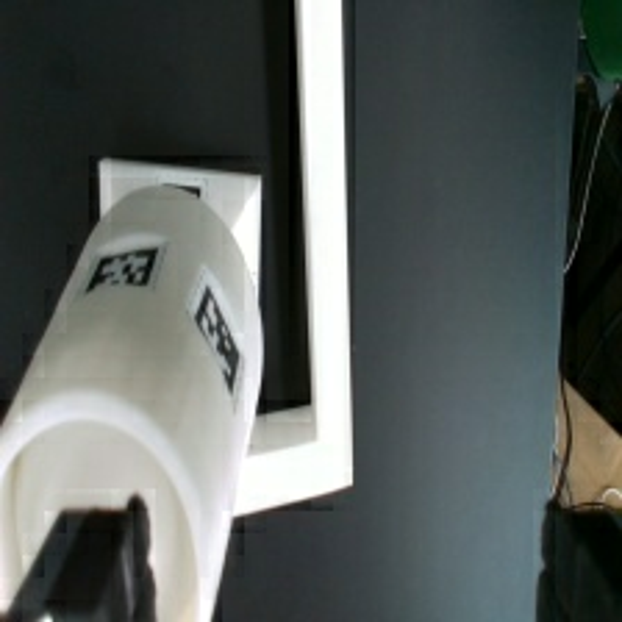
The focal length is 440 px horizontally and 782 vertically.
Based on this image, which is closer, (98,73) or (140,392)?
(140,392)

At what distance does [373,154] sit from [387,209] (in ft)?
0.069

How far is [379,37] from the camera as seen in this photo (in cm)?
25.2

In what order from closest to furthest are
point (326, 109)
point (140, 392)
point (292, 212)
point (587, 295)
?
point (140, 392)
point (326, 109)
point (292, 212)
point (587, 295)

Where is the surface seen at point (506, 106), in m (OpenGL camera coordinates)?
(0.117, 0.068, -0.269)

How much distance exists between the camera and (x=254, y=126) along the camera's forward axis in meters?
0.250

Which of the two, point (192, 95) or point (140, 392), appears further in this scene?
point (192, 95)

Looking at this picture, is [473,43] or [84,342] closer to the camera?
[84,342]

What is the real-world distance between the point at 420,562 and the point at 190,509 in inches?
9.16

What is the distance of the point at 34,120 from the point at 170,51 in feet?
0.245

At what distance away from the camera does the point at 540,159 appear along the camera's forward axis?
0.277 metres

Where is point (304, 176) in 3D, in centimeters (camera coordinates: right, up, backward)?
(-0.6, 3.9, -23.4)

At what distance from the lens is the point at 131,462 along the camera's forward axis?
0.132 m

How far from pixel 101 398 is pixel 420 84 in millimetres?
205

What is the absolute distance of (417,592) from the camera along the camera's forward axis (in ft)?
1.032

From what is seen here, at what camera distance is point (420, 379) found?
11.37 inches

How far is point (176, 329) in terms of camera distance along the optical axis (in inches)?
5.53

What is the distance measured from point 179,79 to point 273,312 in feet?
0.299

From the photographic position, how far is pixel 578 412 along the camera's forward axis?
45.67 inches

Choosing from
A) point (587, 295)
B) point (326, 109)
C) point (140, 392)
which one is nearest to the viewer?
point (140, 392)

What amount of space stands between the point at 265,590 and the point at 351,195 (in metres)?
0.159

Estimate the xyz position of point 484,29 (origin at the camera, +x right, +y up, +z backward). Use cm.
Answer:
(10.0, 9.2, -26.0)

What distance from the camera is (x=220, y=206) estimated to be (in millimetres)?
240
